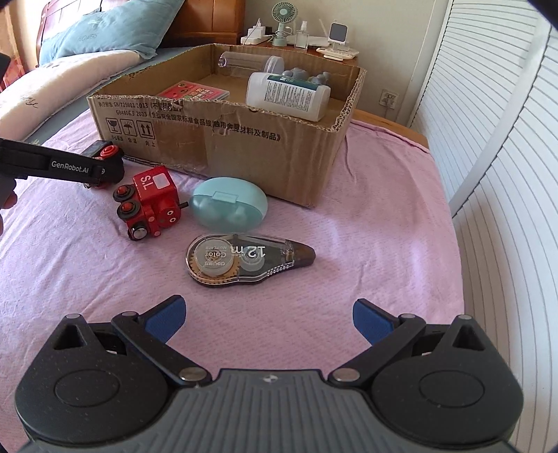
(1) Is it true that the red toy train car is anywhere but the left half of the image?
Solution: no
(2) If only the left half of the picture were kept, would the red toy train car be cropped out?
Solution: no
